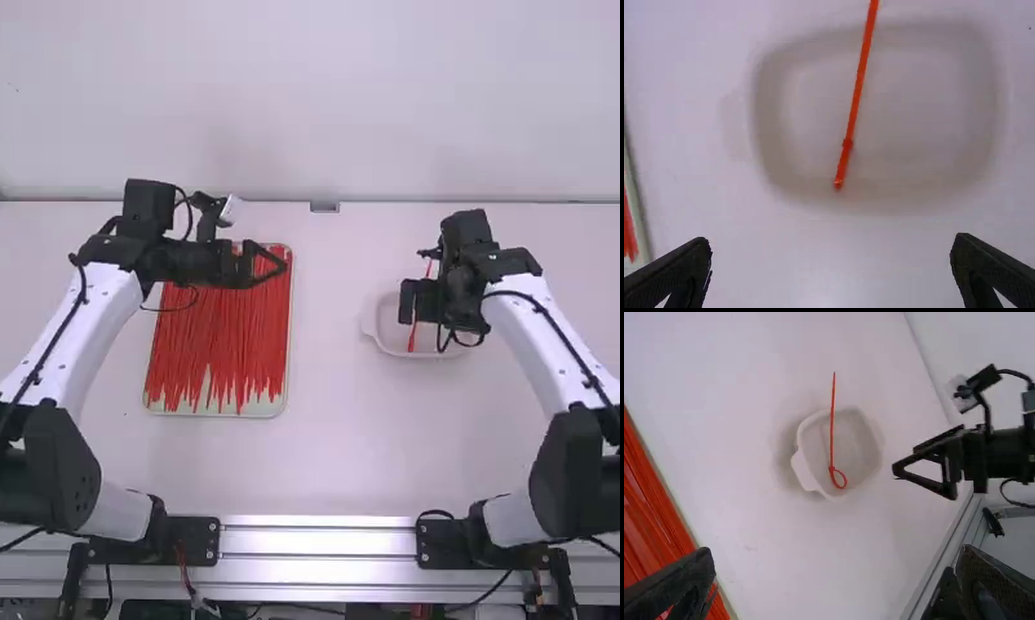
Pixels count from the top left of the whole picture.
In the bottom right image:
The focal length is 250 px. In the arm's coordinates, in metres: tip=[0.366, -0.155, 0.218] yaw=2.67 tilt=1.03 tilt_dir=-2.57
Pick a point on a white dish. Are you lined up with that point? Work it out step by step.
White dish: pixel (800, 466)
Going straight down, the gripper lands at: (690, 563)
Gap right in the image ≈ 0.107 m
Gap up in the image ≈ 0.130 m
Image right, in the arm's axes = (cos(yaw), sin(yaw)) = (cos(2.67), sin(2.67)) = (-0.891, 0.454)
Image up, in the arm's axes = (-sin(yaw), cos(yaw)) = (-0.454, -0.891)
Move = gap right × image right + gap up × image up = 0.107 × (-0.891, 0.454) + 0.130 × (-0.454, -0.891) = (-0.154, -0.067) m
Goal = tip + move = (0.366, -0.155) + (-0.154, -0.067) = (0.212, -0.222) m
Distance to move = √((-0.154)² + (-0.067)²) = 0.168 m
Lined up (within 0.02 m)? 0.168 ≥ 0.02, so no
